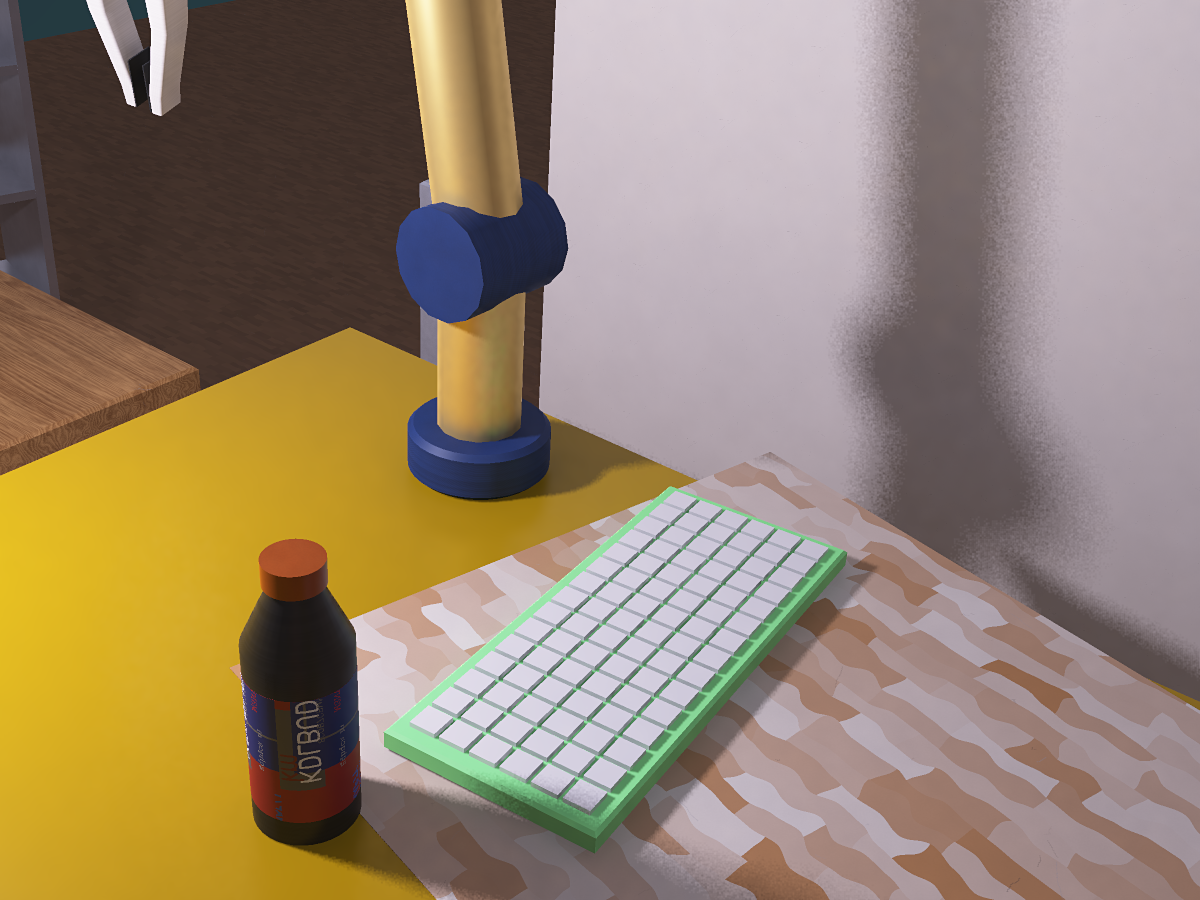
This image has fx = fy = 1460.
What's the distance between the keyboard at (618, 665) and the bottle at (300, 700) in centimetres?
20.9 centimeters
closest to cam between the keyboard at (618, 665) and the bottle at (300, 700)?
the bottle
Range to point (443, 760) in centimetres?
74.1 centimeters
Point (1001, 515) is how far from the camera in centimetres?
118.4 centimeters
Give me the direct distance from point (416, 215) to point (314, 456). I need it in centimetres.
20.5 centimeters
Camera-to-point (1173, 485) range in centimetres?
108.2 centimeters
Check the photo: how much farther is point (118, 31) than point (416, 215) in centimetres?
15.7 centimeters
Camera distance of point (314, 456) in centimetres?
101.3 centimeters
